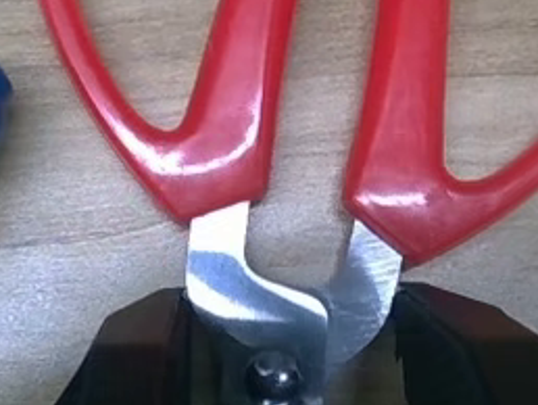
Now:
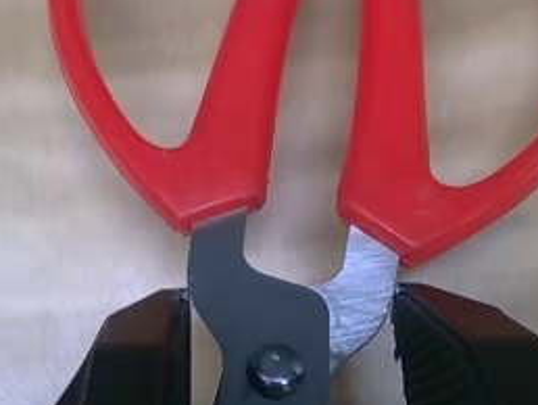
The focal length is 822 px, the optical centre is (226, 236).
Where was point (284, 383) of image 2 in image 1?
moved
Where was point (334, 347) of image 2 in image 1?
on the gripper
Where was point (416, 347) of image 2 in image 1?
on the gripper
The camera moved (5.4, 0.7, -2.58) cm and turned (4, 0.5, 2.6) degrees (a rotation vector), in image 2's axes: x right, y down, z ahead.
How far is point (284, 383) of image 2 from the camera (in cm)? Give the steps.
Same point in image 1: it moved, so can't triangulate
Estimated depth ≈ 9.3 cm
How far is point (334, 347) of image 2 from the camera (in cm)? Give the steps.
Same point in image 1: it moves with the camera, so can't triangulate
Estimated depth ≈ 9.9 cm
